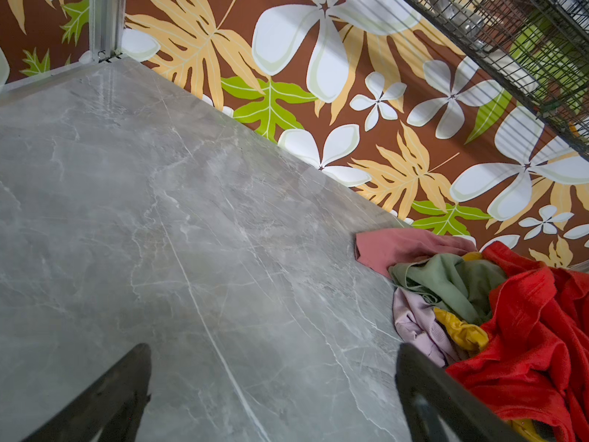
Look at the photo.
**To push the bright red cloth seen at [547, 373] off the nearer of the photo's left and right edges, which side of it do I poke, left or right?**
Left.

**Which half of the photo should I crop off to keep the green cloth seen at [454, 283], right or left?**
Left.

